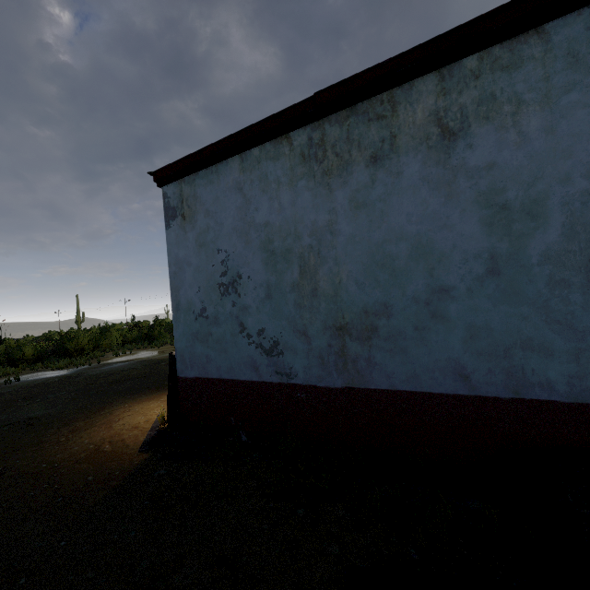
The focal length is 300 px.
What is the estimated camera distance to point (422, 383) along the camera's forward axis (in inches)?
119

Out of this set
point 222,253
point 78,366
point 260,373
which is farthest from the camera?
point 78,366

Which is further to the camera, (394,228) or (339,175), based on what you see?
(339,175)

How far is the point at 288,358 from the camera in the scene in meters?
3.81

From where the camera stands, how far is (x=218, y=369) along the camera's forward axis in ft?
14.5

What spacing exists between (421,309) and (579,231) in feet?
4.46

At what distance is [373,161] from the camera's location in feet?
10.5

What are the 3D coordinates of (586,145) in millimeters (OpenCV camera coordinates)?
(2341, -1202, 2367)

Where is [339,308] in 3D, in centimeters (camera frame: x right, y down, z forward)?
(52, 16, 344)

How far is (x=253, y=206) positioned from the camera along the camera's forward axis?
4027 millimetres

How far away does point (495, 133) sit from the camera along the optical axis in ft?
8.73

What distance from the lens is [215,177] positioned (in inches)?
172

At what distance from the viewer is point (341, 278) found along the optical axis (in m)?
3.42

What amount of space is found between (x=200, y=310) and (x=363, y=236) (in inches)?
107

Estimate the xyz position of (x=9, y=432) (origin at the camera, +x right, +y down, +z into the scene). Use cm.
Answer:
(-571, 276, 591)

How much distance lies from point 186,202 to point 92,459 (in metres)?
3.98

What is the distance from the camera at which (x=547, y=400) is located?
2527 millimetres

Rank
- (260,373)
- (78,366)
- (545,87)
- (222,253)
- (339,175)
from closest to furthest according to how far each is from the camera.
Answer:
(545,87) < (339,175) < (260,373) < (222,253) < (78,366)

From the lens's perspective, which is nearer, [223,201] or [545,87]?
[545,87]

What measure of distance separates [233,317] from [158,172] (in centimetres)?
279

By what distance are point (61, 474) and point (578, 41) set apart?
23.0 feet

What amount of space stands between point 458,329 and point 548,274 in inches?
33.1
